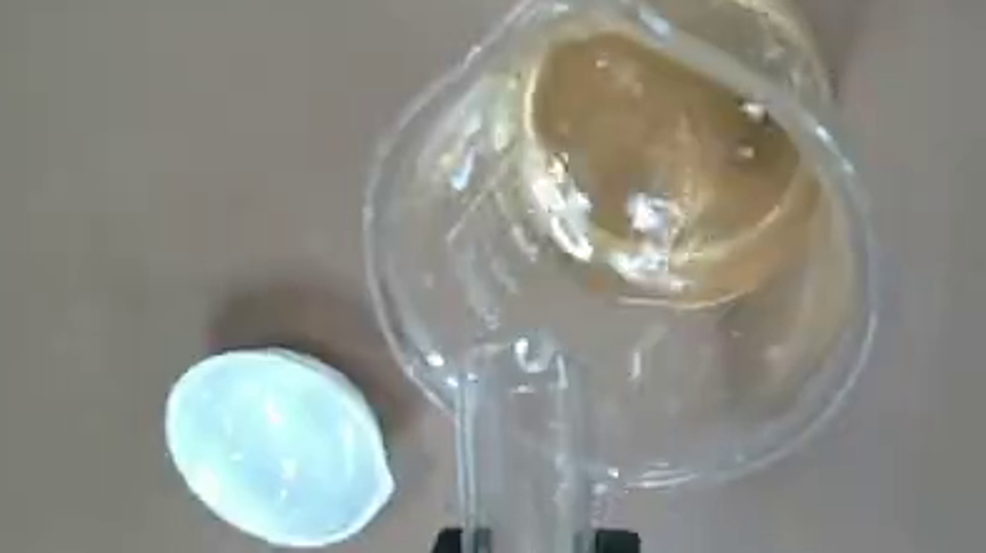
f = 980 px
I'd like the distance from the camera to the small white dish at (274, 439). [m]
0.278 meters
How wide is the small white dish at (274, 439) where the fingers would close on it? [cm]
6.6 centimeters
